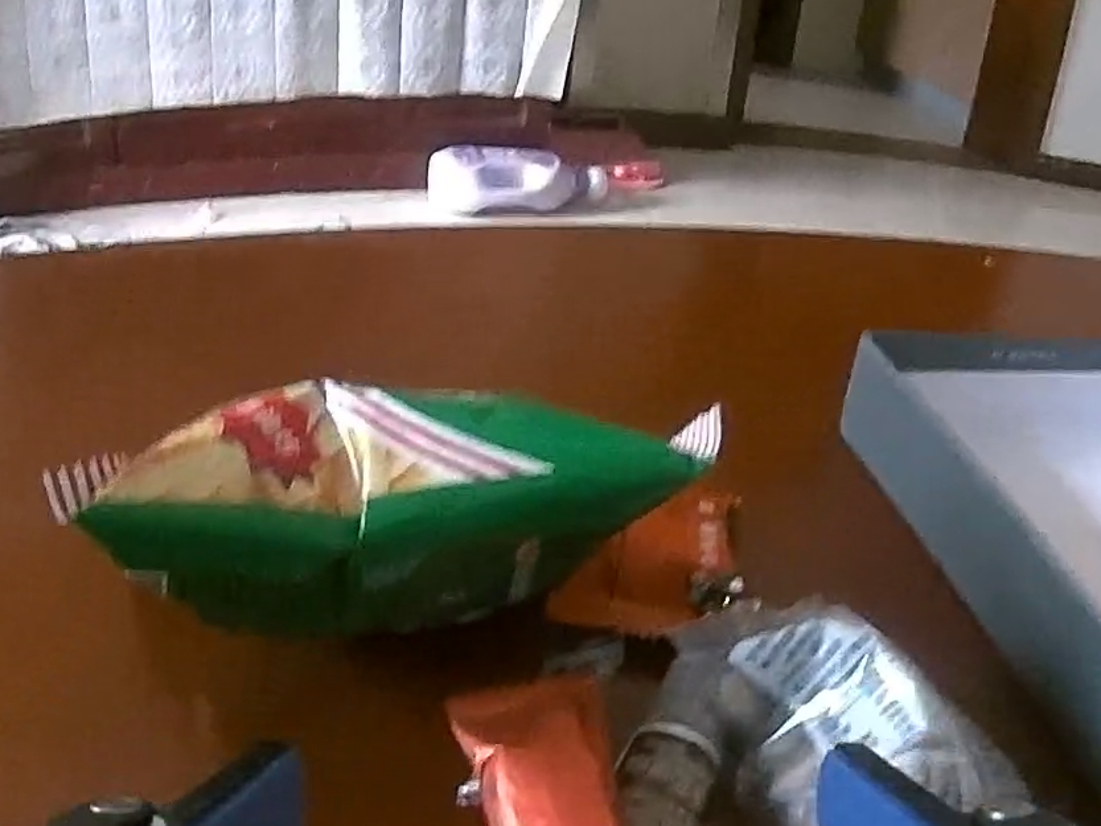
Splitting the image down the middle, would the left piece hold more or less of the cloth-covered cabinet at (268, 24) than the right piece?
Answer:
more
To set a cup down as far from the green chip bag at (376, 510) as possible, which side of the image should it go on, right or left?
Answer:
right
